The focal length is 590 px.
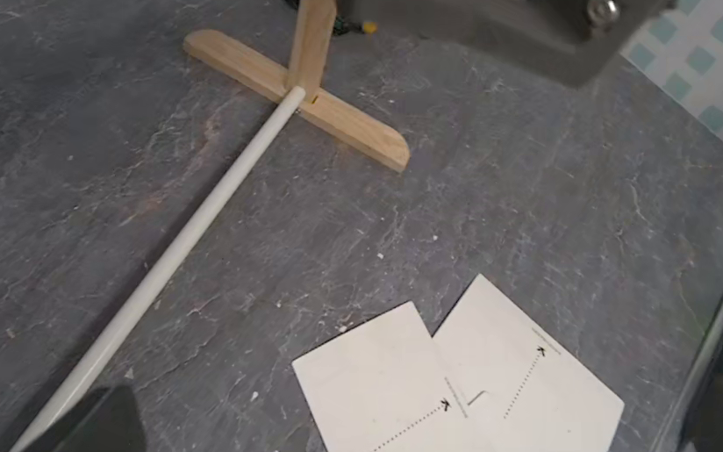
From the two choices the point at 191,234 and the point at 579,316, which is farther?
the point at 579,316

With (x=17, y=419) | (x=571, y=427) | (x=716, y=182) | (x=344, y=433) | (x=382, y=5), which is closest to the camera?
(x=382, y=5)

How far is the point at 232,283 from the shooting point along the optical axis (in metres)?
0.440

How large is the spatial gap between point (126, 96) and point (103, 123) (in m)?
0.032

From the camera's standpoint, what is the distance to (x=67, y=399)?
0.364m

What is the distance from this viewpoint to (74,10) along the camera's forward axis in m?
0.517

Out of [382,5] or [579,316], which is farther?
[579,316]

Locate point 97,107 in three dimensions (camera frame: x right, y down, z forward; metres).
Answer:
(-0.206, -0.091, 0.476)

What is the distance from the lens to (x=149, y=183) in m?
0.458

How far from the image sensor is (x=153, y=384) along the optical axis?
1.303ft

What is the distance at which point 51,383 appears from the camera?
383mm

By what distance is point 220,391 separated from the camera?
15.91 inches

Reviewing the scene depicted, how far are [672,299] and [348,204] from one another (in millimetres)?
309

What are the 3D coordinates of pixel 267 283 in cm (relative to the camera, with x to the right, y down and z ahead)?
(-6.5, 3.4, 44.5)

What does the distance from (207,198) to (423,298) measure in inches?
6.96

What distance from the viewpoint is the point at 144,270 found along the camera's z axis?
427 mm

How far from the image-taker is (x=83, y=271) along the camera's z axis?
0.417 m

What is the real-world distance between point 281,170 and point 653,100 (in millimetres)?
480

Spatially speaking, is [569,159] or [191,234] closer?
[191,234]

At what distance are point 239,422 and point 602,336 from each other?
0.959 feet

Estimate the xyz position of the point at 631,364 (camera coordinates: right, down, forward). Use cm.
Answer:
(22.1, 10.2, 49.4)

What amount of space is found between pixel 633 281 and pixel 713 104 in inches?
13.26

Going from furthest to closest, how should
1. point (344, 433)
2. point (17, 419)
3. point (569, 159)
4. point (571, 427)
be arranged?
point (569, 159) > point (571, 427) > point (344, 433) > point (17, 419)
